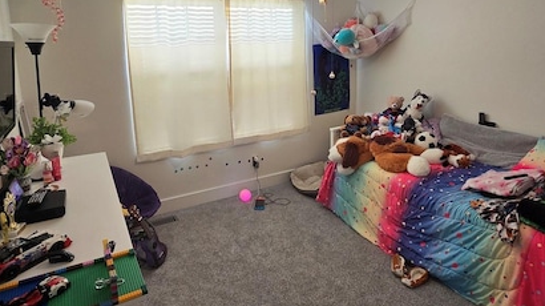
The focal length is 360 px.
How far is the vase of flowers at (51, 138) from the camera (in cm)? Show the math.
Endpoints: (32, 119), (63, 149)
Real size ≈ 24.5 cm
Apparent size = √((63 - 32)² + (149 - 119)²) = 43 px
Depth = focal length × real size / apparent size = 360 × 24.5 / 43 = 205.1 cm
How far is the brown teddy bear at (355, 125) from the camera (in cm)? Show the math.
Endpoints: (342, 126), (371, 126)
Real size ≈ 28.3 cm
Apparent size = 371 - 342 = 29 px
Depth = focal length × real size / apparent size = 360 × 28.3 / 29 = 351.3 cm
